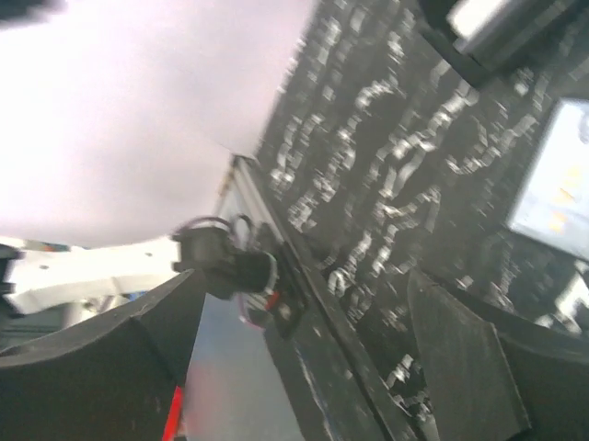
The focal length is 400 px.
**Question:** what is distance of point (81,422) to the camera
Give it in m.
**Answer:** about 0.071 m

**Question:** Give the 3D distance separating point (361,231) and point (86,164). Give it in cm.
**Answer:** about 54.6 cm

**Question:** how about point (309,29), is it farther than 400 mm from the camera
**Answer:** yes

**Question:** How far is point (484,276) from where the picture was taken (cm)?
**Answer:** about 31.0 cm

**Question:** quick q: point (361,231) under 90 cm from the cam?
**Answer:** yes

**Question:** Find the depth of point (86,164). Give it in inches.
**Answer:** about 29.0 in

